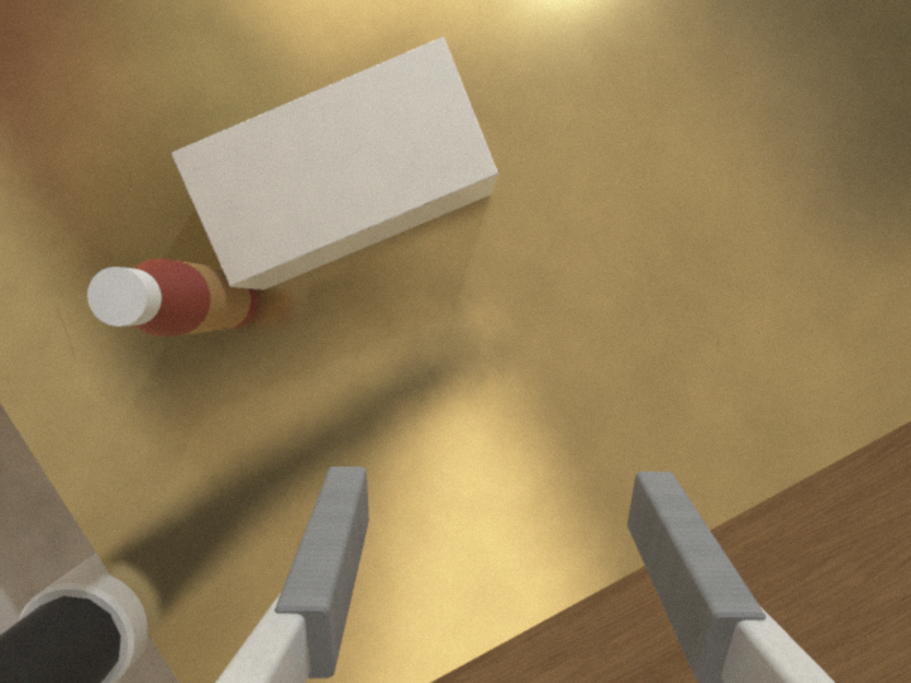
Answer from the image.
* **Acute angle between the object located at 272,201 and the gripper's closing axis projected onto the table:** 24°
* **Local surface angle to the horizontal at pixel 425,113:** 0°
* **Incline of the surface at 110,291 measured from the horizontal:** 0°
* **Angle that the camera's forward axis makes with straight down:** 4°
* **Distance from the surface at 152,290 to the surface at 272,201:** 9 cm
